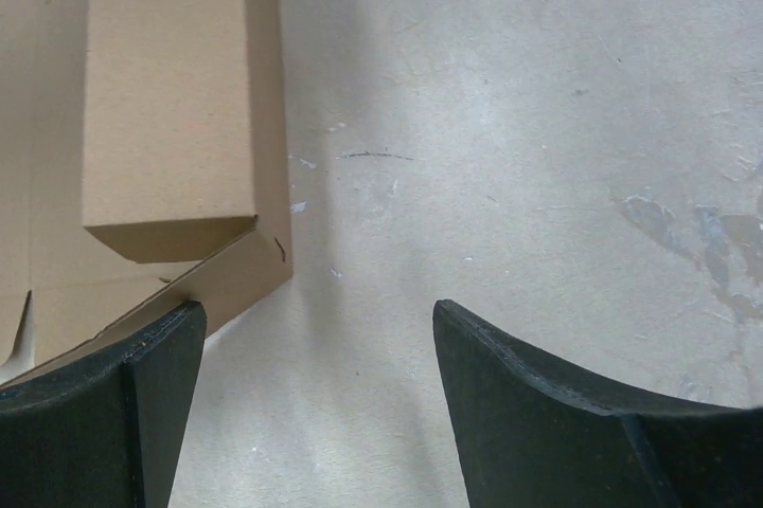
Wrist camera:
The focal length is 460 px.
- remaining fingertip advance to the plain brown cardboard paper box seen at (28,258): 7.3cm
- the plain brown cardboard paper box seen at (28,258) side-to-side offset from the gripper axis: 15.7cm left
